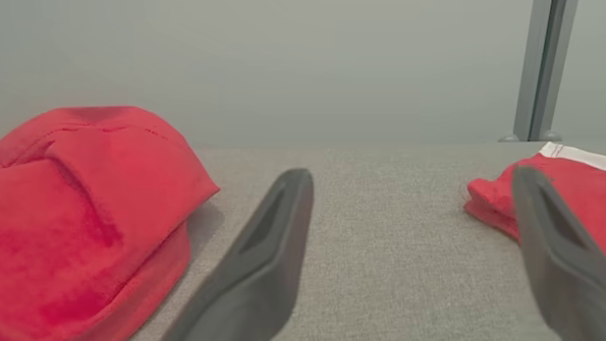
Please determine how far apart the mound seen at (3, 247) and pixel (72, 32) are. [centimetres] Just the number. 47.7
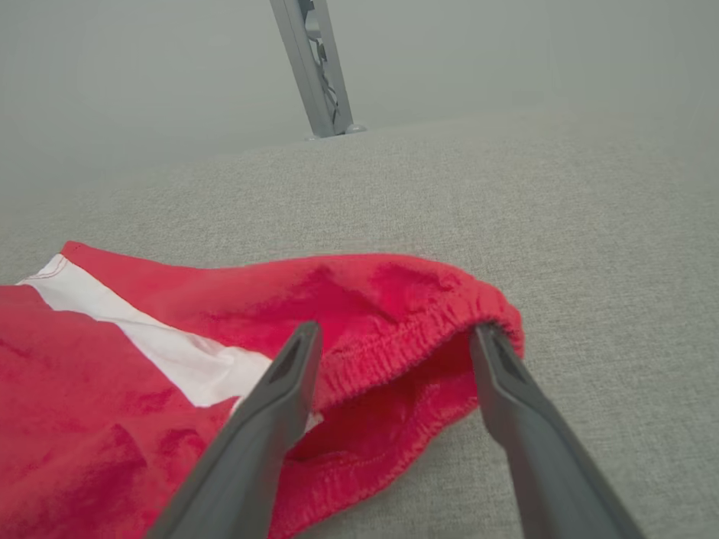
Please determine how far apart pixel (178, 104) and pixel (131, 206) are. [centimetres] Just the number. 35.9
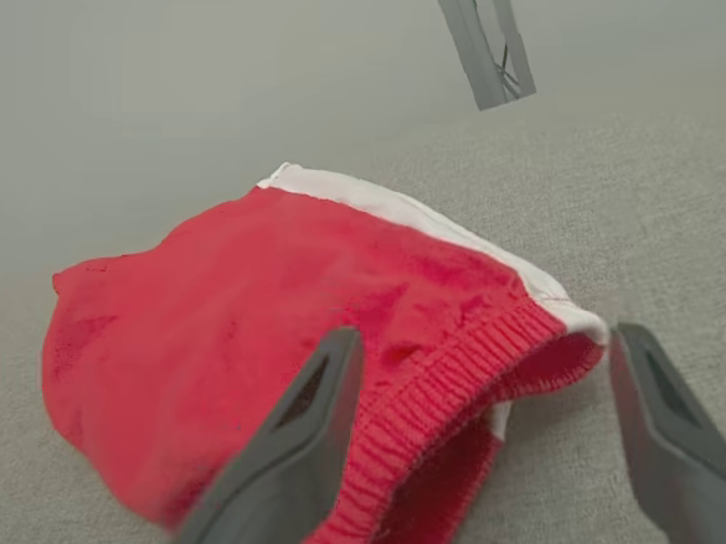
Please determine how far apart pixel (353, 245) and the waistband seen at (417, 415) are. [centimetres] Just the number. 8.1
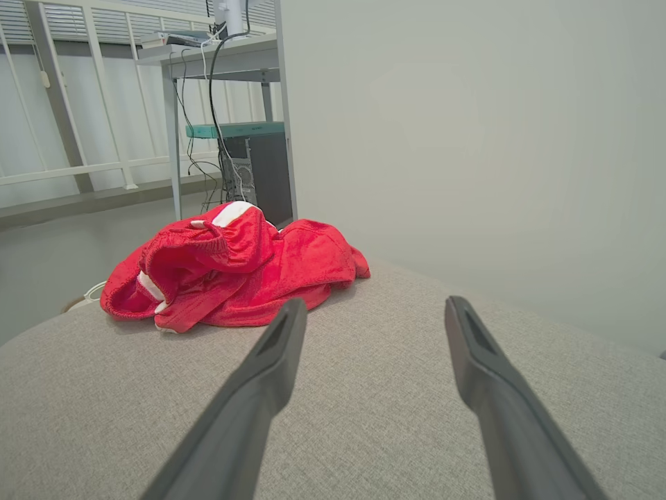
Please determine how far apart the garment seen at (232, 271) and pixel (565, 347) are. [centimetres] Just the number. 33.5
